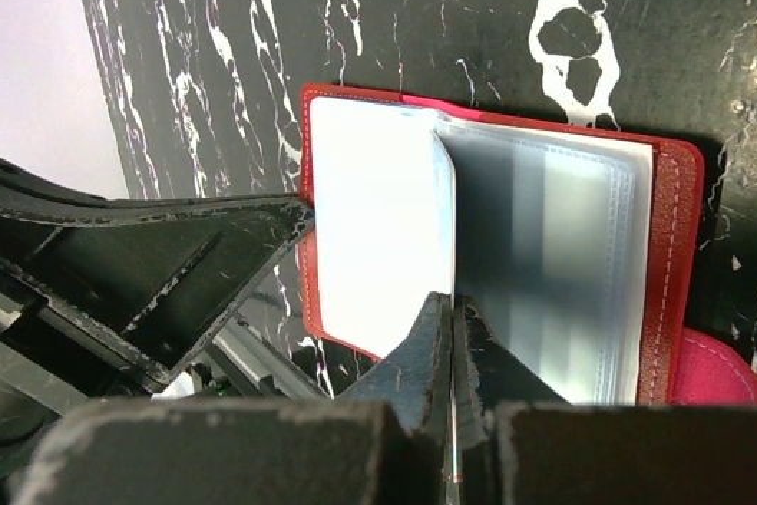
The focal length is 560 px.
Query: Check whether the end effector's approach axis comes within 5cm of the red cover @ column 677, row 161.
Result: no
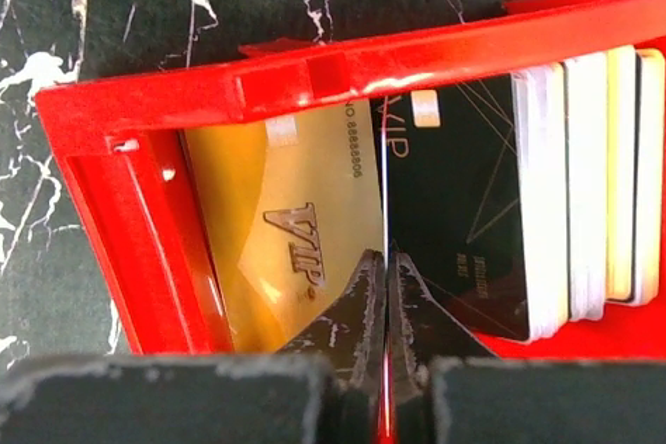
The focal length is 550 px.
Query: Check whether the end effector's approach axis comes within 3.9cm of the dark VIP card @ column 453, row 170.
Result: yes
